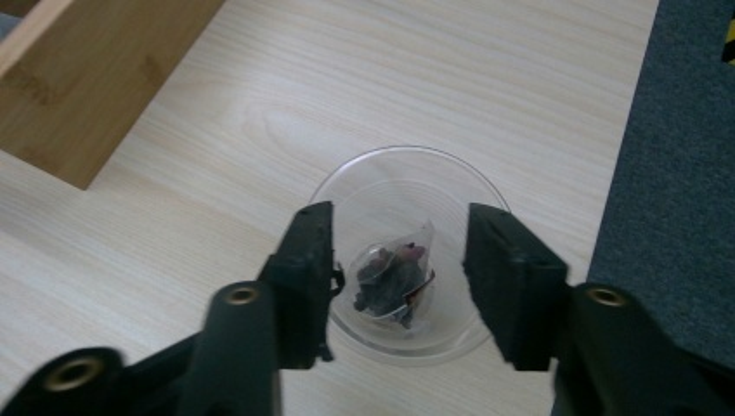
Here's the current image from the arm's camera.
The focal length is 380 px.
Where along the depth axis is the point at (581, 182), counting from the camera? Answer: 22.7 cm
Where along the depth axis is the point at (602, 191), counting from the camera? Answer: 22.5 cm
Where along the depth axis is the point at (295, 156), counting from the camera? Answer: 23.2 cm
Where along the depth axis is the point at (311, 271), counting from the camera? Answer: 7.4 cm
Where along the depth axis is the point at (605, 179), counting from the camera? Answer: 22.8 cm
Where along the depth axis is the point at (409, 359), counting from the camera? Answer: 18.8 cm
